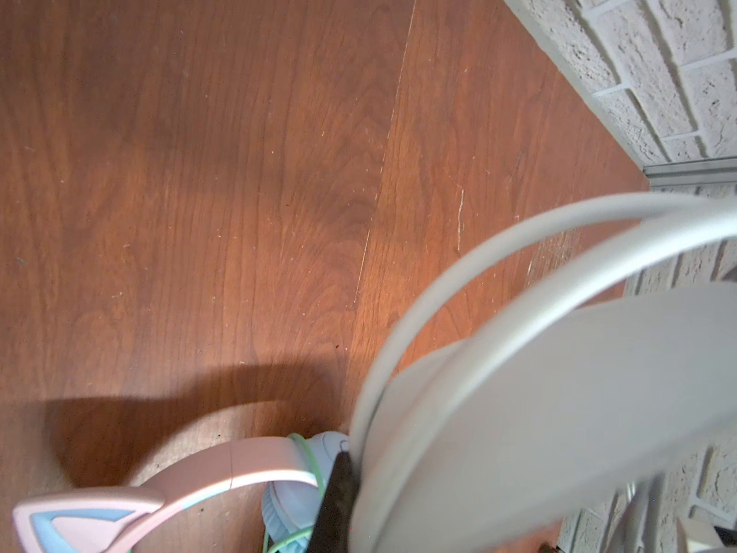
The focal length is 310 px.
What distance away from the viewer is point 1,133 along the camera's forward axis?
0.125 meters

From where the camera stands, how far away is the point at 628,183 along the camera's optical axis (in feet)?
1.699

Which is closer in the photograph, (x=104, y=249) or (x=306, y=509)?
(x=104, y=249)

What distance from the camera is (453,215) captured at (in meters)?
0.290

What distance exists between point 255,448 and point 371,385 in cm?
13.0

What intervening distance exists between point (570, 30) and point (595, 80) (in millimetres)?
101

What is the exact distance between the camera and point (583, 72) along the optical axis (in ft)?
1.345

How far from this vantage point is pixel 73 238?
141 mm

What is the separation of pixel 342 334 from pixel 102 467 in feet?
0.505

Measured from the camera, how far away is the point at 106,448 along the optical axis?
15.9cm

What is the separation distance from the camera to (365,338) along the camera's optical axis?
9.86 inches

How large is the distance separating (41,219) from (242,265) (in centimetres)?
8.8

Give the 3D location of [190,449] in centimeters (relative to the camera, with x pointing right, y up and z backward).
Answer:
(-10.9, -9.9, -18.4)

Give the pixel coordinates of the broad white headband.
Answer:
[596, 383]

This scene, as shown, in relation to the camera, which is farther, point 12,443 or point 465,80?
point 465,80

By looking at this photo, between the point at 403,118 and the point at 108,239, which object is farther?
the point at 403,118

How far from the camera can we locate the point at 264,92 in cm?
18.1

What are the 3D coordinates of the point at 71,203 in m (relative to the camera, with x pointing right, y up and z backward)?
(-0.136, 0.031, -0.139)
